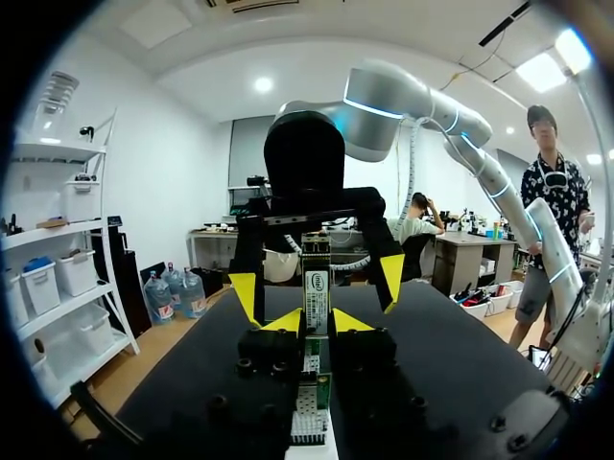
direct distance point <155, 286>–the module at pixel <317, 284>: 1977 mm.
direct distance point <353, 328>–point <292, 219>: 110 mm.
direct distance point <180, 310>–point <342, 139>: 2186 mm.
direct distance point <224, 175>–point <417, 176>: 3152 mm.
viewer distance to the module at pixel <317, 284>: 109 mm.
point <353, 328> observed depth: 94 mm.
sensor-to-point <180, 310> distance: 1603 mm.
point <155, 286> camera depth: 1363 mm.
